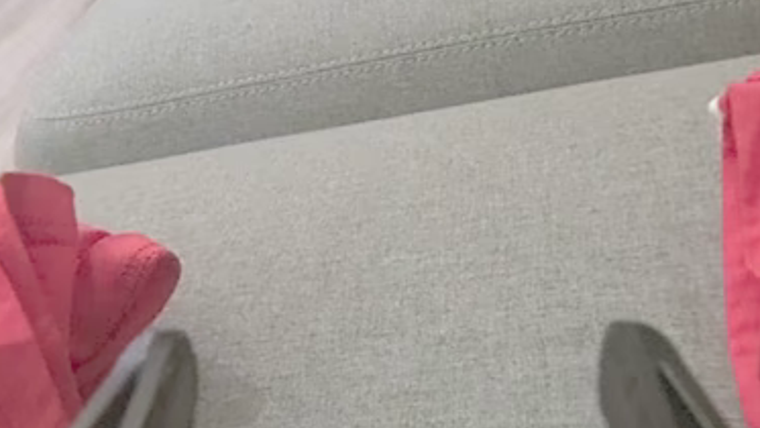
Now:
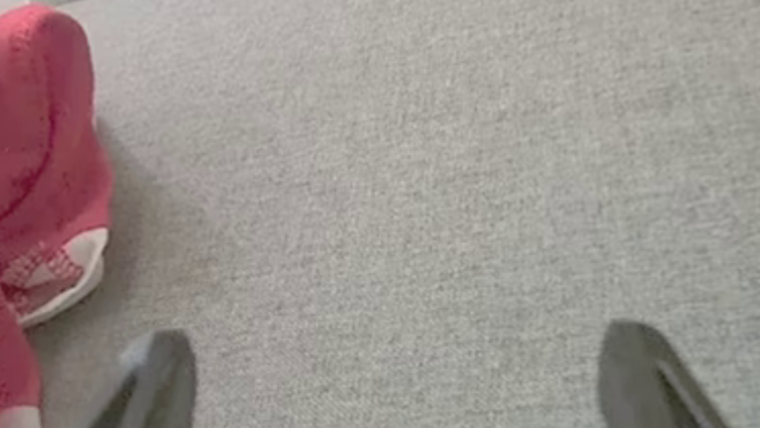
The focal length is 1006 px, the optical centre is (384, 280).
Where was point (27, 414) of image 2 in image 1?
out of view
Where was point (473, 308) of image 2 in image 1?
out of view
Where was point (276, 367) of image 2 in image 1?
out of view
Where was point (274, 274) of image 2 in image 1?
out of view
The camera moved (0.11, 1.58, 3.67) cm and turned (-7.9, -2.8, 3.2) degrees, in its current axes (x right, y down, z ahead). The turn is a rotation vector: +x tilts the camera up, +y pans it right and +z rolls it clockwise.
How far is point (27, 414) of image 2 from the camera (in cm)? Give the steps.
Same point in image 1: out of view, so can't triangulate
Depth ≈ 20.9 cm
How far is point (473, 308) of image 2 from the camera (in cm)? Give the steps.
Same point in image 1: out of view, so can't triangulate
Depth ≈ 19.8 cm
